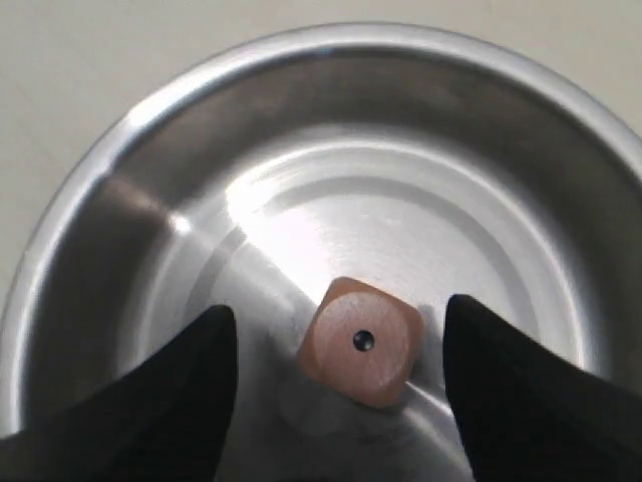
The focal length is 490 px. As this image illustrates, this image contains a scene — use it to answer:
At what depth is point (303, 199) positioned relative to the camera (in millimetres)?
171

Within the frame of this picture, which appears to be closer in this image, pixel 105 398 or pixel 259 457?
pixel 105 398

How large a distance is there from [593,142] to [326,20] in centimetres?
10.7

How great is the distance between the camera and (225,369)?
0.351ft

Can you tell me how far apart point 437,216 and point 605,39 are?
0.306 ft

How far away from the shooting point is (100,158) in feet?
0.442

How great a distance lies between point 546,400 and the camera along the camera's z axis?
2.80 inches

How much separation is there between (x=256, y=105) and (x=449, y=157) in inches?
2.64

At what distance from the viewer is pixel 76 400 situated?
5.49 inches

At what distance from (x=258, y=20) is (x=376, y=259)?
10.4 centimetres

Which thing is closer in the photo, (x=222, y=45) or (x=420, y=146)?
(x=420, y=146)

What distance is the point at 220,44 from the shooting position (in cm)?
19.1

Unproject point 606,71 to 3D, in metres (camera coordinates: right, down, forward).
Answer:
(0.104, -0.054, 0.180)

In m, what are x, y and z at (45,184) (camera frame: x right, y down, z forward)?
(-0.099, -0.013, 0.181)

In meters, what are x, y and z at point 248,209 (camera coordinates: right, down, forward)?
(-0.025, -0.004, 0.170)

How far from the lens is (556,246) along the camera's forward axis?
6.28 inches

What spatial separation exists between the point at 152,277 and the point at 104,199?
0.034 meters

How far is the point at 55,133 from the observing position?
0.185 metres

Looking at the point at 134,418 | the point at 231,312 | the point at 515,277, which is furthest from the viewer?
the point at 515,277

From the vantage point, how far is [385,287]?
6.44 inches

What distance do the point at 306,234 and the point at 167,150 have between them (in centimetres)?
5.3

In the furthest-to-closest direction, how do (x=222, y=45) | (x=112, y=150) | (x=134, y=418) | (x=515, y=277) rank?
1. (x=222, y=45)
2. (x=515, y=277)
3. (x=112, y=150)
4. (x=134, y=418)

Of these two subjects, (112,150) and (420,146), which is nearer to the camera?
(112,150)
